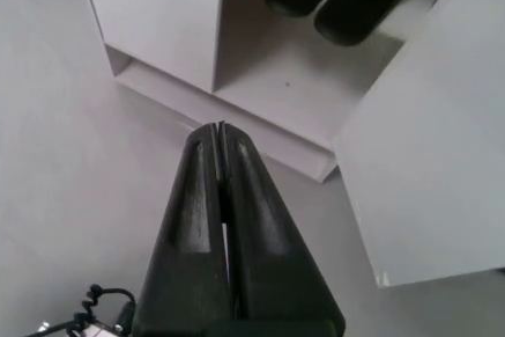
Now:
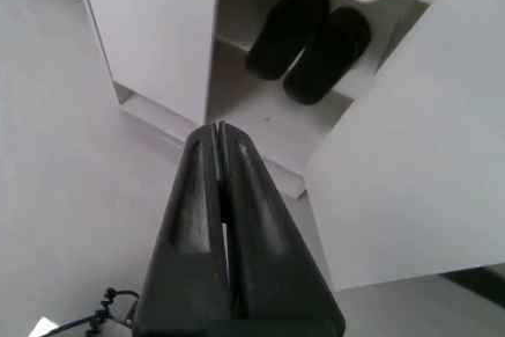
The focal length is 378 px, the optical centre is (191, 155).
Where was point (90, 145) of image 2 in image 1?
[81, 123]
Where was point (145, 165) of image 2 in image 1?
[143, 144]
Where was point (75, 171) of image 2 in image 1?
[63, 153]
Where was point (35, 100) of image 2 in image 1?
[19, 74]
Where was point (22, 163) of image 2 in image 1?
[2, 144]
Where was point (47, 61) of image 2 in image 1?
[34, 33]
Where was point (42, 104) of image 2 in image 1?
[27, 79]
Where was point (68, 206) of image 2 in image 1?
[54, 192]
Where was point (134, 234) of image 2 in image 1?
[131, 224]
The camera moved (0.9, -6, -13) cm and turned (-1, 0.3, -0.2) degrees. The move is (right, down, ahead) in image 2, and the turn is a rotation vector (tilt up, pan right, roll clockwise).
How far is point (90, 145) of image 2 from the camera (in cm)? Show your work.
In image 1: (81, 123)
Lens distortion: small
Without the rotation = (81, 123) rotated by (1, -0.3, 0.2) degrees = (79, 116)
Disparity in y = 116 - 145 = -29 px
Pixels from centre = 116 - 155 = -39 px
Depth = (focal length * move down - pixels from centre * move ahead) / disparity = (378 * (-6) - (-39) * (-13)) / (-29) = (-2268 - 507) / (-29) = -2775 / (-29) = 95.7 cm
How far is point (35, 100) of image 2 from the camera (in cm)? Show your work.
In image 1: (19, 74)
Lens distortion: small
Without the rotation = (19, 74) rotated by (1, -0.3, 0.2) degrees = (16, 66)
Disparity in y = 66 - 100 = -34 px
Pixels from centre = 66 - 155 = -89 px
Depth = (focal length * move down - pixels from centre * move ahead) / disparity = (378 * (-6) - (-89) * (-13)) / (-34) = (-2268 - 1157) / (-34) = -3425 / (-34) = 100.7 cm
